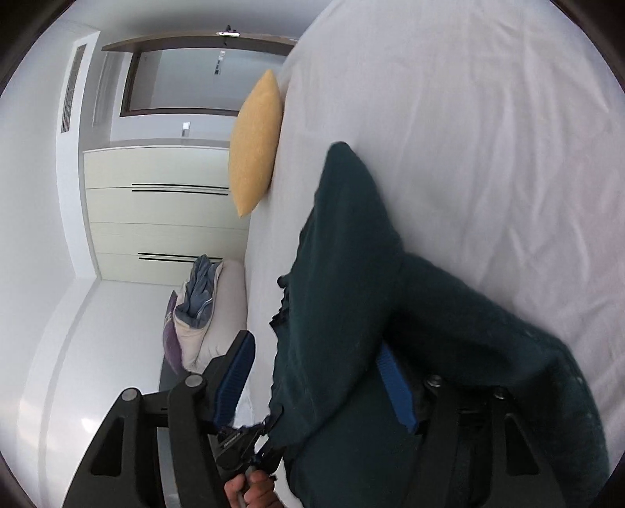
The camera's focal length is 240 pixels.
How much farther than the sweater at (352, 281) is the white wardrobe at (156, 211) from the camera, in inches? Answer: Approx. 72.4 in
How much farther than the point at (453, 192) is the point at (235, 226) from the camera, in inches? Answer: Approx. 89.2 in
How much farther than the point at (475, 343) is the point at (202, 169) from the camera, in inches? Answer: Approx. 73.4 in
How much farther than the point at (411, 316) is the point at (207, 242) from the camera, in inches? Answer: Approx. 88.0 in
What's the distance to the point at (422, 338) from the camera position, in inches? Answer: Approx. 3.9 in
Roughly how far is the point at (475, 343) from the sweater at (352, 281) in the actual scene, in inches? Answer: Approx. 3.2 in
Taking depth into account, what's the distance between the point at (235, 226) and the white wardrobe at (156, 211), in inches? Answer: Approx. 34.1 in
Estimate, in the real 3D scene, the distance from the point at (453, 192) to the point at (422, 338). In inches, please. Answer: Approx. 2.6 in
